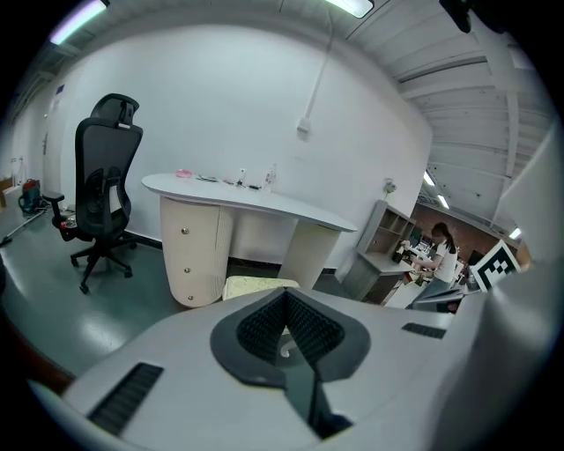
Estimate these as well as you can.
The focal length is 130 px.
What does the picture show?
A wide fisheye view of a room with a black office chair, a white curved desk with drawers against a white wall, and a person standing by a desk on the right.

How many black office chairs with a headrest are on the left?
Just one

Which is further into the scene, pixel (x=190, y=305) or the point at (x=251, y=286)? Answer in a sentence.
Pixel (x=190, y=305) sits farther back.

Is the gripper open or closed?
The gripper is open.

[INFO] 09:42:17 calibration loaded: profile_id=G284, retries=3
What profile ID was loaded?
G284

depth from camera for pixel (x=246, y=178)
Roughly is fine. Answer in a sentence.
It's roughly 94 centimeters from the lens.

